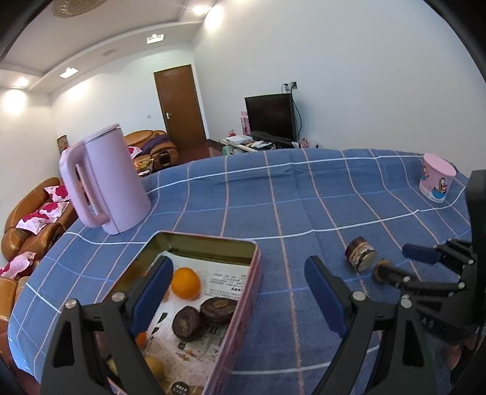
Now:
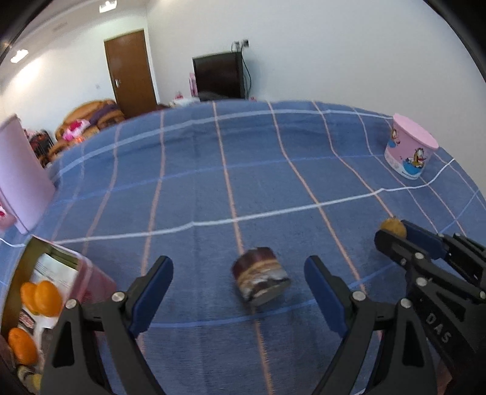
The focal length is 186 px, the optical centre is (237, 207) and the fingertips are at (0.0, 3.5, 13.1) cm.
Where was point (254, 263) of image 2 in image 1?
[359, 244]
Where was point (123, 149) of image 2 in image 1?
[231, 177]
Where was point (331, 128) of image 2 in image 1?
[383, 170]
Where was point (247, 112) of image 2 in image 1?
[328, 159]
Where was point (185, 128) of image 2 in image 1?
[286, 167]
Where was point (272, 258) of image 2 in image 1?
[365, 241]
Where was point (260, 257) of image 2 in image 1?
[361, 241]
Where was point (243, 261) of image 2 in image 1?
[351, 245]
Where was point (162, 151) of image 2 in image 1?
[270, 183]
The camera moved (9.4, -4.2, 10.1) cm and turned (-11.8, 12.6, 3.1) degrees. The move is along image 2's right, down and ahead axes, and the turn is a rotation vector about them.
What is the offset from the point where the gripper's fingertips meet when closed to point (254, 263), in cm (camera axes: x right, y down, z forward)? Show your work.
In image 1: (359, 244)
Lens distortion: too large to triangulate
Estimated depth ≈ 11.4 cm
Right of the camera ≈ 1.1 cm
Down from the camera ≈ 3.6 cm
Offset = (right, down, depth) - fingertips = (1.1, 3.6, 11.4) - (0.0, 3.5, 13.1) = (1.1, 0.1, -1.7) cm
Would closing now pinch that exact spot? yes
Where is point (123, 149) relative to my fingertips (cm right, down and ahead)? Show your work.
In image 1: (231, 177)
Lens distortion: too large to triangulate
Estimated depth ≈ 25.5 cm
Right of the camera ≈ -19.0 cm
Down from the camera ≈ -9.7 cm
Offset = (right, down, depth) - fingertips = (-19.0, -9.7, 25.5) - (0.0, 3.5, 13.1) = (-19.0, -13.2, 12.4) cm
Would closing now pinch that exact spot? no
